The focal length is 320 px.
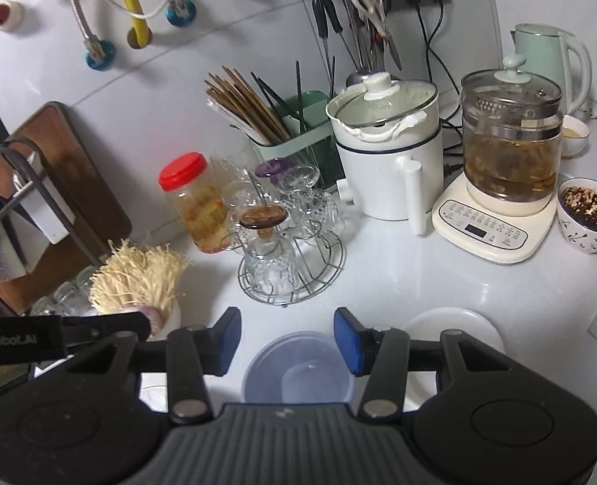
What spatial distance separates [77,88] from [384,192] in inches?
21.75

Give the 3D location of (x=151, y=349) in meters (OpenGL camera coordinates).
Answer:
(-0.041, -0.031, -0.081)

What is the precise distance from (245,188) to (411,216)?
0.789 ft

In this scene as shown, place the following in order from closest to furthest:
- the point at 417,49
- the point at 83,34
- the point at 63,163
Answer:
1. the point at 83,34
2. the point at 63,163
3. the point at 417,49

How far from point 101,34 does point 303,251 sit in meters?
0.508

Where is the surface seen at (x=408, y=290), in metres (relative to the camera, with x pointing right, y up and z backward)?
(0.145, -0.064, -0.405)

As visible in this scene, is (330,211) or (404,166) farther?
(330,211)

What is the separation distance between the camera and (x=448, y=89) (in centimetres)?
72.2

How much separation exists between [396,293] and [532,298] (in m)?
0.186

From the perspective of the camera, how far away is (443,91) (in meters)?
0.721

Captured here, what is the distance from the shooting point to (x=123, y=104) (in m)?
0.475

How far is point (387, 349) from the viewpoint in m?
0.082

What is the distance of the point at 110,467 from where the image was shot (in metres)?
0.035

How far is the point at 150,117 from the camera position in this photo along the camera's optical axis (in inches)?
20.00

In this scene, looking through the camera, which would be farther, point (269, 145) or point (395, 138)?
point (269, 145)

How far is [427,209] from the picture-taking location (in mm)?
478

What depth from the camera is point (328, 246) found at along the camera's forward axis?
497 millimetres

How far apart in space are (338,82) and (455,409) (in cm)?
62.4

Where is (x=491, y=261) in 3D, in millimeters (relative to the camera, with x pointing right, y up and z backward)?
(266, -28, -389)

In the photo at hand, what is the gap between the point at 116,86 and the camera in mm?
452

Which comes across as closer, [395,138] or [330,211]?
[395,138]

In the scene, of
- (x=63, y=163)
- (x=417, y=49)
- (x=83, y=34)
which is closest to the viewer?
(x=83, y=34)

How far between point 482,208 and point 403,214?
5.02 inches
